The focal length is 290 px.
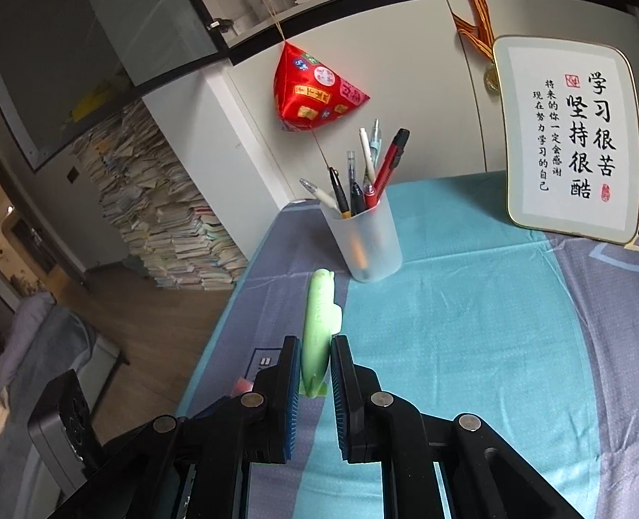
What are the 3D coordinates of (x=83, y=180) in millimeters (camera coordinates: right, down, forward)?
(-1867, -652, 1653)

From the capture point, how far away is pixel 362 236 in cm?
29.0

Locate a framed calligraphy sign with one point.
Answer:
(572, 137)

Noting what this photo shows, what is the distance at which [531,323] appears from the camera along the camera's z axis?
0.697ft

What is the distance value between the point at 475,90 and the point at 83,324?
67.95 inches

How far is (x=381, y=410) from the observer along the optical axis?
0.073 metres

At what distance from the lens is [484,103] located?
0.473 meters

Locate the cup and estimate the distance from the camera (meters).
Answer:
(371, 242), 0.297 meters

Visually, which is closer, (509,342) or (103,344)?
(509,342)

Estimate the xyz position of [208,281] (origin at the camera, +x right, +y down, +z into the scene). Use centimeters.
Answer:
(-55.3, 10.8, 136.0)

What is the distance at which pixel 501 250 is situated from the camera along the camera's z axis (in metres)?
0.283

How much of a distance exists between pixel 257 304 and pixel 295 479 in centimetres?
23.2

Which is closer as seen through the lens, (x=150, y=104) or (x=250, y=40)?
(x=250, y=40)

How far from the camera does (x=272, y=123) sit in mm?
657

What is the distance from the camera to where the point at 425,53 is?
17.36 inches

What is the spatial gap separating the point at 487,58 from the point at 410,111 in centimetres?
21.7

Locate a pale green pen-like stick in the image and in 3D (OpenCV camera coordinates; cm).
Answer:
(319, 320), at (0.0, 2.7, 12.7)

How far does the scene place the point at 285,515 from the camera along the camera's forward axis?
0.168 metres

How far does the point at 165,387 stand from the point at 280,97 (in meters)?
1.190
